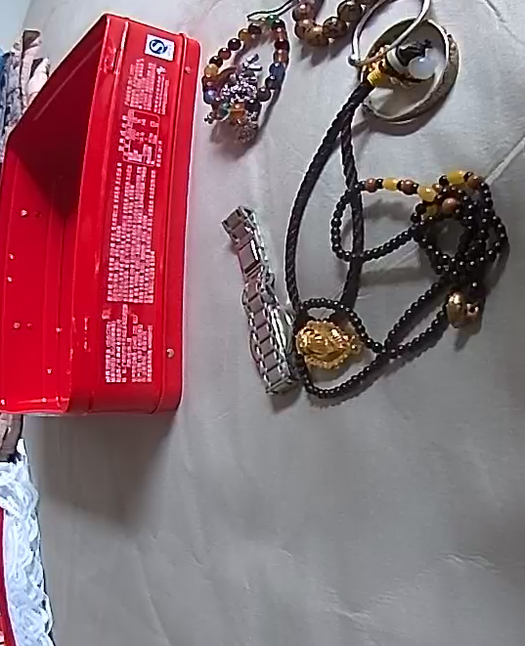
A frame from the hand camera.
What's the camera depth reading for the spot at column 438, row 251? 0.208 meters
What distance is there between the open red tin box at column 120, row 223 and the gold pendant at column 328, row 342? 0.151 meters
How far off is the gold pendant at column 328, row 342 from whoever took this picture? 0.246 meters
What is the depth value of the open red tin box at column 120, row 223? 0.330 meters
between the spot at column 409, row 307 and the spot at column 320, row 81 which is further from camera the spot at column 320, row 81
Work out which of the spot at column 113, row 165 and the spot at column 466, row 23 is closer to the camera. the spot at column 466, row 23
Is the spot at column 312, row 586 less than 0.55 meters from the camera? yes
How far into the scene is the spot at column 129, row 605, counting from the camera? 0.395 meters
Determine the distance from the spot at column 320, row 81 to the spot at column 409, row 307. 0.127 meters
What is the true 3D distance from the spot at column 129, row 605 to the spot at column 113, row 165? 0.297 meters
